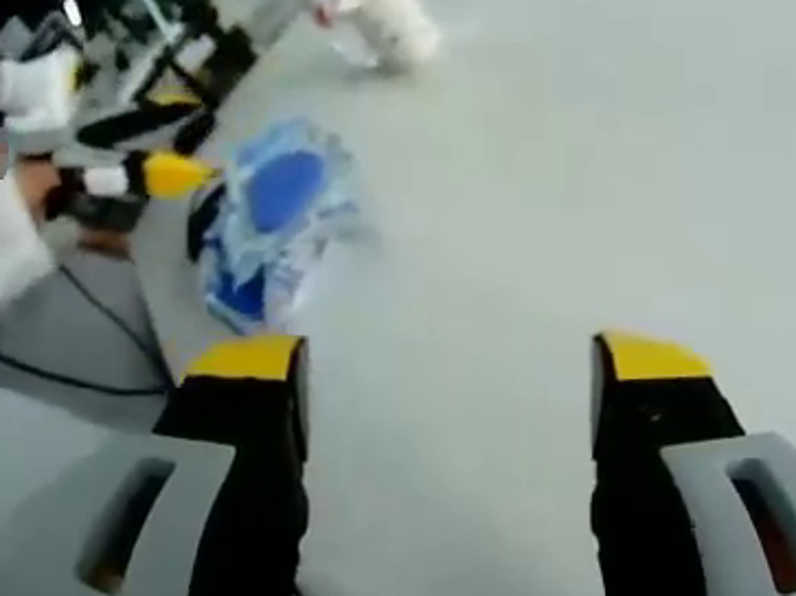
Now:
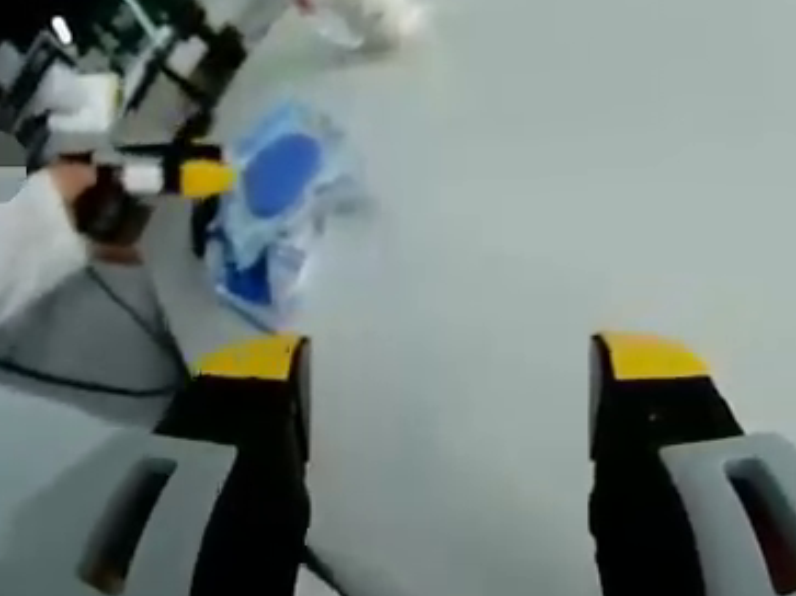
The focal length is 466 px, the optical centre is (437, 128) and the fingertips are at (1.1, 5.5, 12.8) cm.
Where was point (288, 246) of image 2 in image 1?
[286, 266]
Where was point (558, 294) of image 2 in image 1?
[560, 321]
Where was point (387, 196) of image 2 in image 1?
[391, 224]
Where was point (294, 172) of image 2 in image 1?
[298, 190]
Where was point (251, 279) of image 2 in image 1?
[245, 294]
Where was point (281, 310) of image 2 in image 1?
[275, 329]
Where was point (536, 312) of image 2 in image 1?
[538, 346]
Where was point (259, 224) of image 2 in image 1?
[258, 239]
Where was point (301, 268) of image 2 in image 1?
[298, 289]
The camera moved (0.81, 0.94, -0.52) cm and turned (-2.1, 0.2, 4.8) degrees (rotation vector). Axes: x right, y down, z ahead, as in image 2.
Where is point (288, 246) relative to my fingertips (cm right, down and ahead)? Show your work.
Same point in image 1: (286, 266)
Lens distortion: too large to triangulate
Depth by eye ≈ 28.9 cm
Right of the camera ≈ -9.8 cm
Down from the camera ≈ 7.8 cm
From the fingertips = (right, down, depth) - fingertips = (-9.8, 7.8, 28.9) - (1.1, 5.5, 12.8) = (-10.9, 2.3, 16.1) cm
Would closing now pinch that exact spot? no
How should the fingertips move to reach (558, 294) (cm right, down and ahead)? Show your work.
Same point in image 1: (560, 321)
Lens distortion: too large to triangulate
Depth by eye ≈ 19.3 cm
Right of the camera ≈ 5.4 cm
Down from the camera ≈ 7.4 cm
From the fingertips = (right, down, depth) - fingertips = (5.4, 7.4, 19.3) - (1.1, 5.5, 12.8) = (4.3, 1.9, 6.5) cm
Would closing now pinch that exact spot? no
